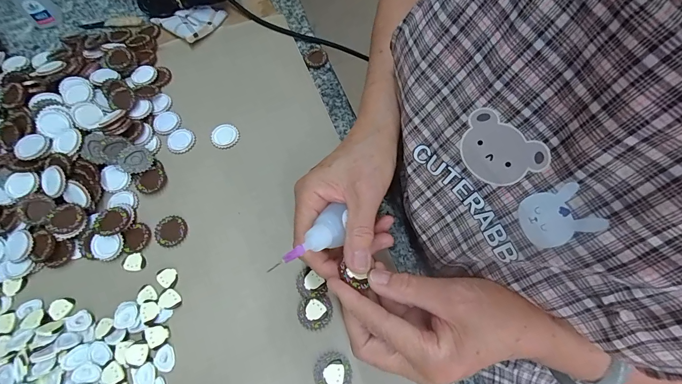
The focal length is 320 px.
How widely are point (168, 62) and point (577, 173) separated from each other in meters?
0.416

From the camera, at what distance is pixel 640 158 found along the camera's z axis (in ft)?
0.492

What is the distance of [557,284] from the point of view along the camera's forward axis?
188 millimetres

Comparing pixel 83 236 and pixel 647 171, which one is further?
pixel 83 236

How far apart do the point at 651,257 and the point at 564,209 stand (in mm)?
41

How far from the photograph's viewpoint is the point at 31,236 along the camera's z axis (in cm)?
28.4

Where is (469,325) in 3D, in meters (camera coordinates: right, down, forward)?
(0.079, 0.082, 0.195)

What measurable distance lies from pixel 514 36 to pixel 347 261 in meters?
0.168

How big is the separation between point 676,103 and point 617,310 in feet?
0.344

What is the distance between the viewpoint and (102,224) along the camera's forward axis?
28.8 cm

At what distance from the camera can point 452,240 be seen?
8.91 inches

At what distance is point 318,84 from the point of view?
37.5 centimetres

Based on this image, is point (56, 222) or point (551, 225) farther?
point (56, 222)

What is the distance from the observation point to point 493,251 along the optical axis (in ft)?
0.658

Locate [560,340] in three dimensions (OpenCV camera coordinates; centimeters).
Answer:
(14.1, 9.6, 20.4)

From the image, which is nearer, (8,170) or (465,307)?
(465,307)

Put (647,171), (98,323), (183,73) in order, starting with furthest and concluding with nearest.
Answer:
1. (183,73)
2. (98,323)
3. (647,171)

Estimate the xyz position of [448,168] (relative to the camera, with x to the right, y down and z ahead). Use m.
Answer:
(0.075, -0.017, 0.221)

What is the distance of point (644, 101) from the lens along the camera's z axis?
0.452 ft

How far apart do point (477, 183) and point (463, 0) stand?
0.365 ft

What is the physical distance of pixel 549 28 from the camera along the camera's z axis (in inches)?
6.53

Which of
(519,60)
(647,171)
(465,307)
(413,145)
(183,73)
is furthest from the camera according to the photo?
(183,73)

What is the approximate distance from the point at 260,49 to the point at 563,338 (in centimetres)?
41.8
